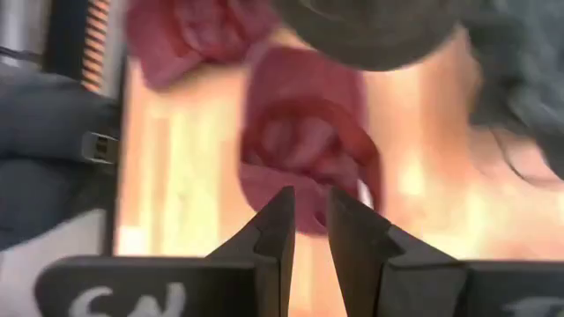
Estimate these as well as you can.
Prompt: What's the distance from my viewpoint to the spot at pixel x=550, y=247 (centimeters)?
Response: about 31.8 cm

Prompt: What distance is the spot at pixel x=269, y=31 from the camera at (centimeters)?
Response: about 43.6 cm

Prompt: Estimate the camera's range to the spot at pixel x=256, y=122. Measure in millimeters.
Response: about 392 mm

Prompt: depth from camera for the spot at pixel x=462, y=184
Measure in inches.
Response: about 13.8 in

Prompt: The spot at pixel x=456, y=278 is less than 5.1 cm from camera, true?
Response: yep

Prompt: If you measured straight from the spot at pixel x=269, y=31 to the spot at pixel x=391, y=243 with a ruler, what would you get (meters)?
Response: about 0.429 m

